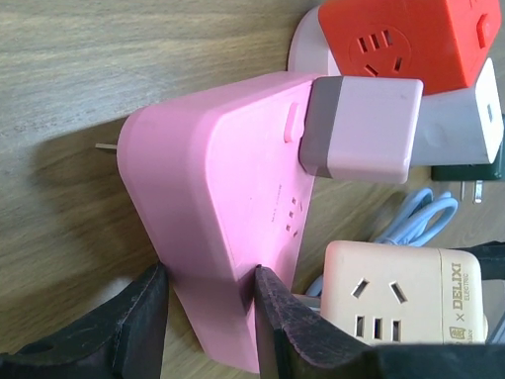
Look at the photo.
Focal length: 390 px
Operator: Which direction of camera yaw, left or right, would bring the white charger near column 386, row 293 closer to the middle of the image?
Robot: Right.
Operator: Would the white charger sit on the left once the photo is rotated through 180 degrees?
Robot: Yes.
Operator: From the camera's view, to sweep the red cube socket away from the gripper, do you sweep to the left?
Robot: No.
